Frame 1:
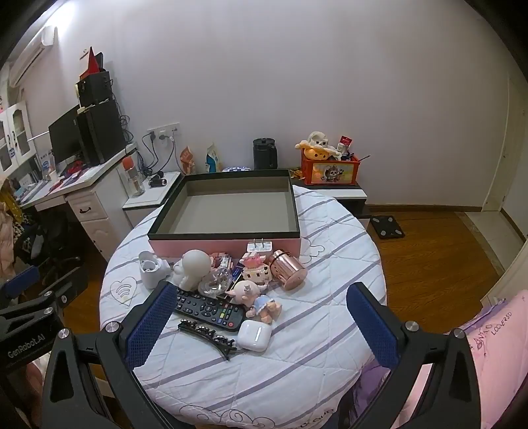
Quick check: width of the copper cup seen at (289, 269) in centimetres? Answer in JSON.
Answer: {"value_cm": 4.5}
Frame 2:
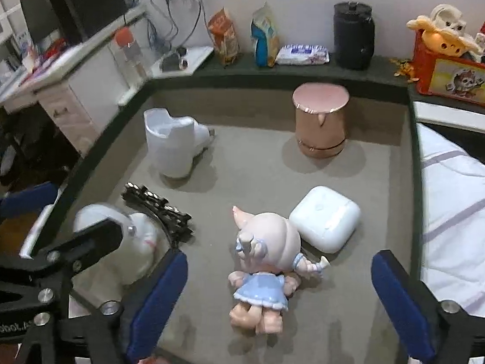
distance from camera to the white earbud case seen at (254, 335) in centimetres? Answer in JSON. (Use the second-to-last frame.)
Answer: {"value_cm": 23.7}
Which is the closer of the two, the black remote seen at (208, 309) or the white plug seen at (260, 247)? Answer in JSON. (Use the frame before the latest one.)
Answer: {"value": "black remote"}
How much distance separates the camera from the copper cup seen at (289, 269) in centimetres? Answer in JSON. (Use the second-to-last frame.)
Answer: {"value_cm": 29.1}
